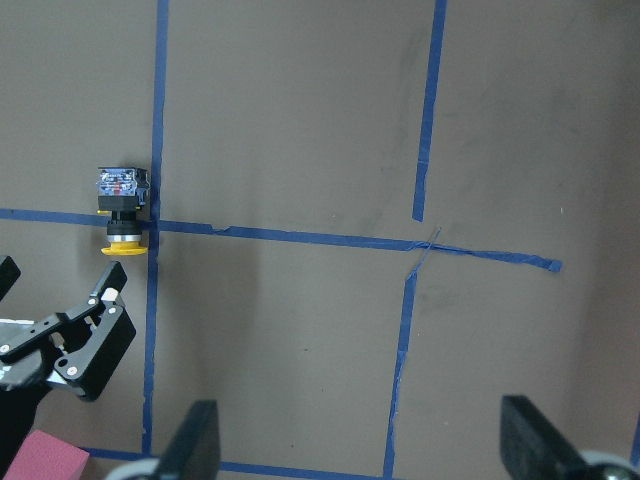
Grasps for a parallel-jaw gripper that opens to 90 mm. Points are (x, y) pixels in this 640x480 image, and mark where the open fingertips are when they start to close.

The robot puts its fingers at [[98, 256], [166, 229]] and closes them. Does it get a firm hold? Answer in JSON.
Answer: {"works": true}

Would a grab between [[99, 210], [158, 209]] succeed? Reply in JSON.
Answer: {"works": true}

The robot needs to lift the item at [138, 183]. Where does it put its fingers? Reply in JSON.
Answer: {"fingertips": [[113, 162], [149, 255]]}

